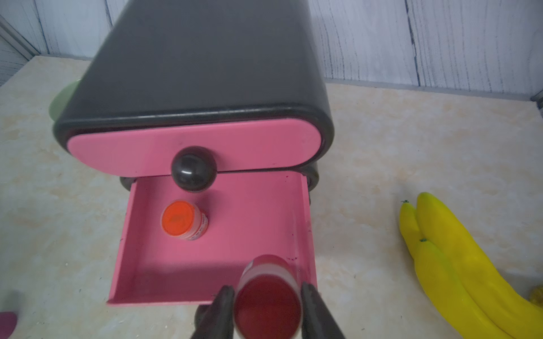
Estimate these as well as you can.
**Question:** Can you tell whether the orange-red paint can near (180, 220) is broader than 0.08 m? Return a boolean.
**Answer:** False

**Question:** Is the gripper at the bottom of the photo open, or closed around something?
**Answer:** The gripper looks closed around a round, red-topped object.

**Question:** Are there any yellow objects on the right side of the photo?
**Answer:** Yes, there are.

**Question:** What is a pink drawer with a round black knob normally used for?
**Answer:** It is normally used for storing things.

